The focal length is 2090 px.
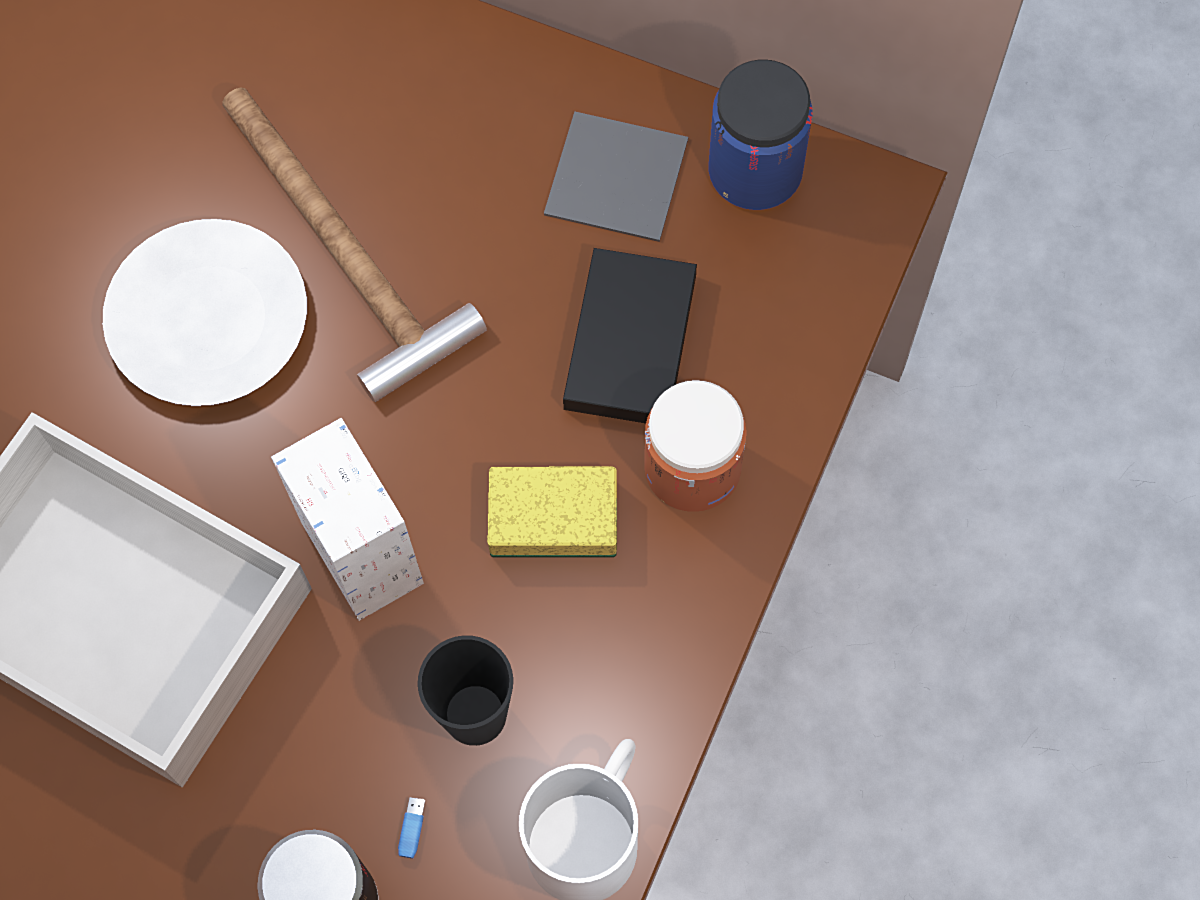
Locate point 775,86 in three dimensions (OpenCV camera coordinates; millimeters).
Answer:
(140, -291, 1670)

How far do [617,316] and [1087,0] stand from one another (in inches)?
43.91

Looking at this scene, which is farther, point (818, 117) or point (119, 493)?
point (818, 117)

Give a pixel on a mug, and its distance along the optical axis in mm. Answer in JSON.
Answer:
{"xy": [582, 828], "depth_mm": 1582}

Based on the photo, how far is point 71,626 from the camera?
164.4 centimetres

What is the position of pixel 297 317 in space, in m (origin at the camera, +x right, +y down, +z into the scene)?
(-0.249, -0.109, 1.720)

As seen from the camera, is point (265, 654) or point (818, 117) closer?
point (265, 654)

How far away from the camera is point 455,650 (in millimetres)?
1548

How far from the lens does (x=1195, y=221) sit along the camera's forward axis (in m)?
2.445

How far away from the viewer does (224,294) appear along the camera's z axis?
174.2cm

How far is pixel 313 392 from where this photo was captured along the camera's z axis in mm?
1714

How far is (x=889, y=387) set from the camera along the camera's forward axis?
7.797ft

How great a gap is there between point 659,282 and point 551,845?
466 mm

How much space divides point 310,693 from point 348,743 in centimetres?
5.0

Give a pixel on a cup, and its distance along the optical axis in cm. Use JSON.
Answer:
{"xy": [467, 688], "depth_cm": 162.1}

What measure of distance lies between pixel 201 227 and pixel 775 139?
48.6 cm

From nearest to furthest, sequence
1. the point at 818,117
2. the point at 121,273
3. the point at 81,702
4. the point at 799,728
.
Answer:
the point at 81,702
the point at 121,273
the point at 818,117
the point at 799,728

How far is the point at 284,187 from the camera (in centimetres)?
176.2

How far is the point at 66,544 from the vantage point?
1.668 m
